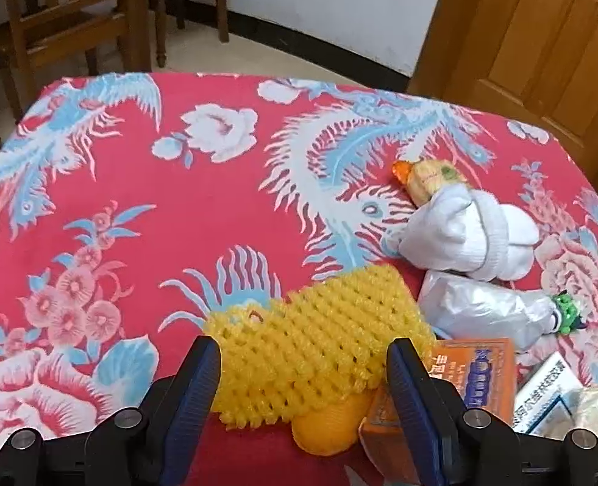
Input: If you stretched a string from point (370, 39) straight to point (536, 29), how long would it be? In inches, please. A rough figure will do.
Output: 27 in
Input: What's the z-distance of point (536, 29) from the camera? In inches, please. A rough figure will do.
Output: 42 in
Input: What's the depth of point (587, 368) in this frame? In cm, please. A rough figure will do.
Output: 18 cm
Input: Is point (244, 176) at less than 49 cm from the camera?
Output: Yes
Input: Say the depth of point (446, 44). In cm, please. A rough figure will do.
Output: 120 cm
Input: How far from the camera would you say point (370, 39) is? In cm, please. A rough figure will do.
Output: 135 cm
